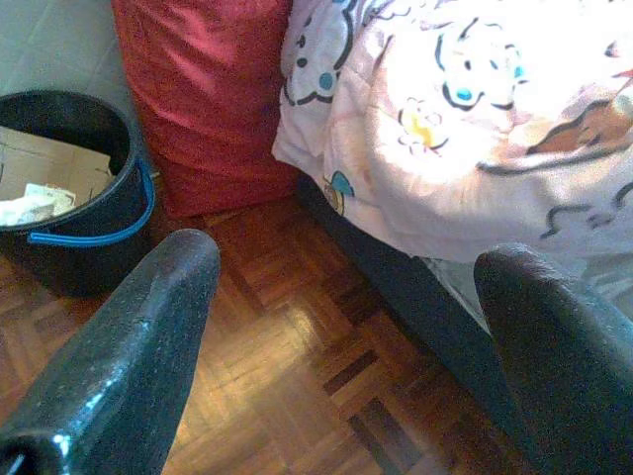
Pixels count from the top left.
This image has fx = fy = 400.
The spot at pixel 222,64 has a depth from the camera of 662 millimetres.
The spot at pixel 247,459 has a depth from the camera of 642 millimetres.
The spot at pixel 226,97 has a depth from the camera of 711 millimetres.
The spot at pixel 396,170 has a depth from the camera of 503 millimetres.
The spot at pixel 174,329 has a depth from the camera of 71 millimetres.
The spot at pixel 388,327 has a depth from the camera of 807 millimetres.
